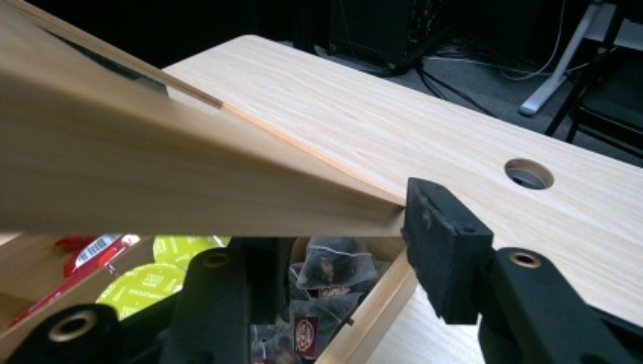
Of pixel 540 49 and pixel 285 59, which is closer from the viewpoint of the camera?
pixel 285 59

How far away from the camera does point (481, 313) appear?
7.0 centimetres

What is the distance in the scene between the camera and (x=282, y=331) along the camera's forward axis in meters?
0.194

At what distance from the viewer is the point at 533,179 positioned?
0.363 meters

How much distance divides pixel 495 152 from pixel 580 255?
14.4 cm

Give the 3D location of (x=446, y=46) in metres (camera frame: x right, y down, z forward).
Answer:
(0.791, -0.853, 2.066)

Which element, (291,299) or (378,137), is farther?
(378,137)

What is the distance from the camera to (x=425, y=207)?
0.084 m

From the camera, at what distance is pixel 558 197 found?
0.339 meters

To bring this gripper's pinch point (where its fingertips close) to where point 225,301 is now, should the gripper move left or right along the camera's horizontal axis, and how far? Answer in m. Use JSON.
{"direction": "left", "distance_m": 0.025}

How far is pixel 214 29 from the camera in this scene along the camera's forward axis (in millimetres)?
1426

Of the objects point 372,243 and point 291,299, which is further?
point 372,243

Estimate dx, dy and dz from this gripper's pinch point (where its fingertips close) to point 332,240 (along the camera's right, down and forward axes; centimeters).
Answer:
(-0.1, 3.2, 10.2)

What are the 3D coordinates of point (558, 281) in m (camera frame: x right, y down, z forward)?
(0.044, 0.018, 0.060)

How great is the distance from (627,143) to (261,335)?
1044mm

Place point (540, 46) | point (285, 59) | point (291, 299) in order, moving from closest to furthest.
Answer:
point (291, 299) < point (285, 59) < point (540, 46)

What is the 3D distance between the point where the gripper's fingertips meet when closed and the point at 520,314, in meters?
0.065

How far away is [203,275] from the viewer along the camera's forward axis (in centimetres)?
6.3

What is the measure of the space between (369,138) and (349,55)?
1552 millimetres

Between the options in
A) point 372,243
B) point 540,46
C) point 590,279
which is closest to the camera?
point 372,243

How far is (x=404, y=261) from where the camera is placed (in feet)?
0.664

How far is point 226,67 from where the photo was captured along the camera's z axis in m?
0.551

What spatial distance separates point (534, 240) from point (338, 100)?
11.59 inches

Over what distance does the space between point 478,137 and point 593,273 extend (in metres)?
0.192

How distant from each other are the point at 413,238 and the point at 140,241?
196mm

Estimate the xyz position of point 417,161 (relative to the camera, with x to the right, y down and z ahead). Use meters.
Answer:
(0.112, -0.023, 0.380)

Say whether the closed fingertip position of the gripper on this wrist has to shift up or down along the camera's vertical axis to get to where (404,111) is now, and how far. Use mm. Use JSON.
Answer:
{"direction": "up", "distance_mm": 103}
